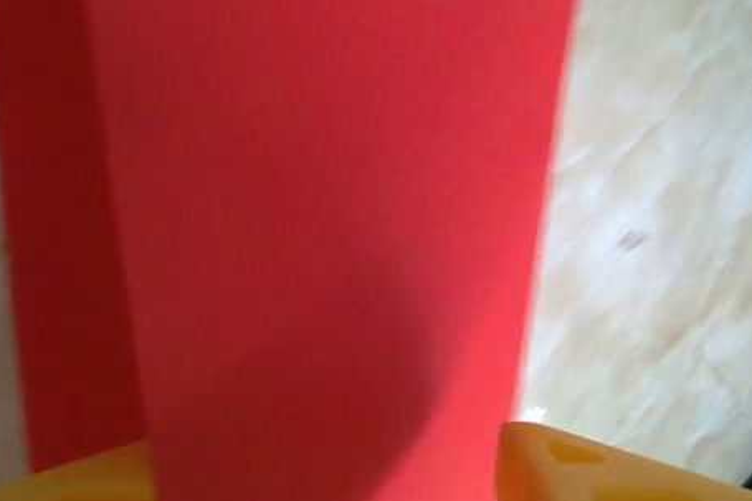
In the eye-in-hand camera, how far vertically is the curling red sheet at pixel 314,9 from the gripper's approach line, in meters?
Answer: up 0.060
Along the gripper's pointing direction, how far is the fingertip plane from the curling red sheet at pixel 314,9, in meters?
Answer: 0.009
